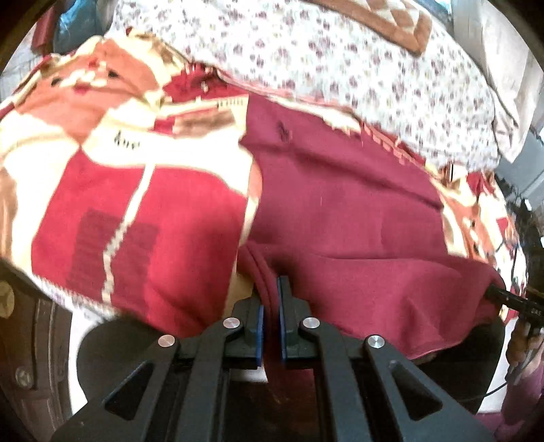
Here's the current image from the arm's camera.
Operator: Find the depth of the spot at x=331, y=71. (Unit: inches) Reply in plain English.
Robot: I'd say 16.0 inches.
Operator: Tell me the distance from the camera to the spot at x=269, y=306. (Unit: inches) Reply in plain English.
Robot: Its depth is about 3.7 inches.
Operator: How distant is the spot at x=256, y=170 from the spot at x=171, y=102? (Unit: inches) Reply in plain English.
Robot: About 10.5 inches, straight-line.
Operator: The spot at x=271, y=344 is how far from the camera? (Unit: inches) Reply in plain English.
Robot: About 3.4 inches.
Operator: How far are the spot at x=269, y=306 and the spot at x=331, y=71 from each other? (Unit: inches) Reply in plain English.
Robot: Best guess: 21.9 inches.
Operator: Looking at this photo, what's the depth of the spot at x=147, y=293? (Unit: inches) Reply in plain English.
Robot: Depth: 5.8 inches.
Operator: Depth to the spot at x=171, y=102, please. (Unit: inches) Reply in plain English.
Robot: Estimated at 12.7 inches.
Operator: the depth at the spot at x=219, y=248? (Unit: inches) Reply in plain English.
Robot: The depth is 7.4 inches.
